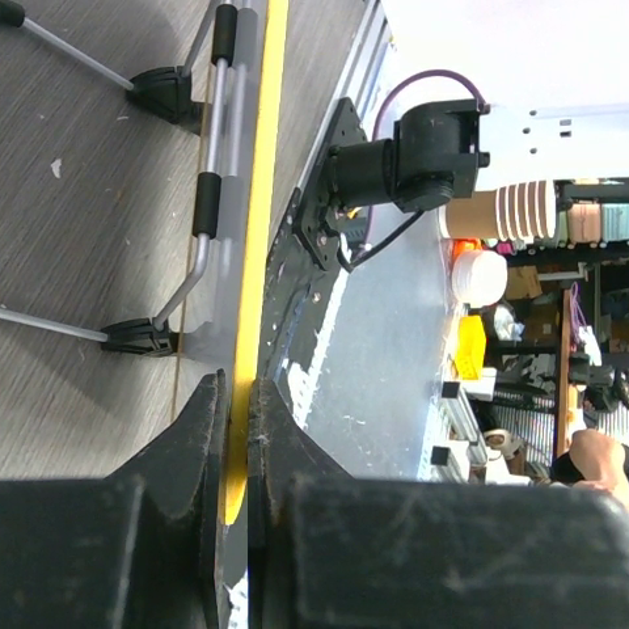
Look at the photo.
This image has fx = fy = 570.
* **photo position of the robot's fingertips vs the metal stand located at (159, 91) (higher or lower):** lower
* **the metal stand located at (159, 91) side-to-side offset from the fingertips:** left: 5 cm
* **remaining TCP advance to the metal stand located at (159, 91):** 25 cm
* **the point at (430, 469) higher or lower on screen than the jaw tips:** lower
